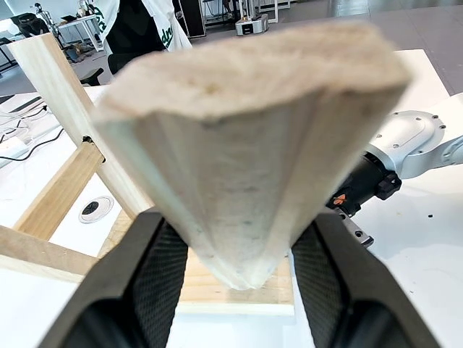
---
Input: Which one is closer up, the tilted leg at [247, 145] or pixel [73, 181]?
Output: the tilted leg at [247, 145]
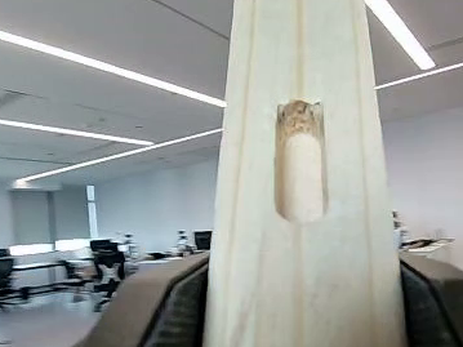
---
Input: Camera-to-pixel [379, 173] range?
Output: about 0.082 metres
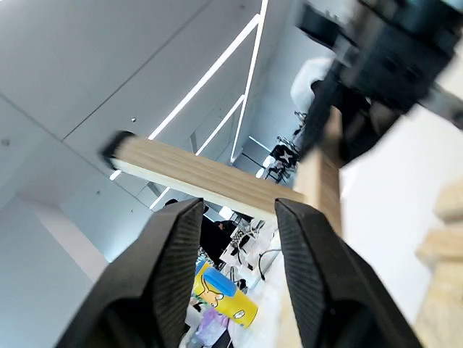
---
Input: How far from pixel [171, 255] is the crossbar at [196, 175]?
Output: about 0.097 metres
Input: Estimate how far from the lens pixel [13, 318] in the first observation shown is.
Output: about 0.238 metres
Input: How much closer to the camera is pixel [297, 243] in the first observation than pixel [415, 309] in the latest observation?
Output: 0.138 metres
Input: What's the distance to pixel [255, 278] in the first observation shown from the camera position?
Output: about 0.112 metres
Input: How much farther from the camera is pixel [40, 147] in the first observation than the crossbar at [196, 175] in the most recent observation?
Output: 0.340 metres
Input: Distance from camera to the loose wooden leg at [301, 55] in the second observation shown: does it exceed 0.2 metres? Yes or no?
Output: no
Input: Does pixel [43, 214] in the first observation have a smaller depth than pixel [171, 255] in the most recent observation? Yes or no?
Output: no
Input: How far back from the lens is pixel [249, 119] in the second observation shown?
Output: about 0.094 metres
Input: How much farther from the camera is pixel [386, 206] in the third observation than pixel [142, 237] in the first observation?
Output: 0.307 metres
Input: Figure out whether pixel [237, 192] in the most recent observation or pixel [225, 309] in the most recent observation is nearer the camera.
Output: pixel [237, 192] in the most recent observation
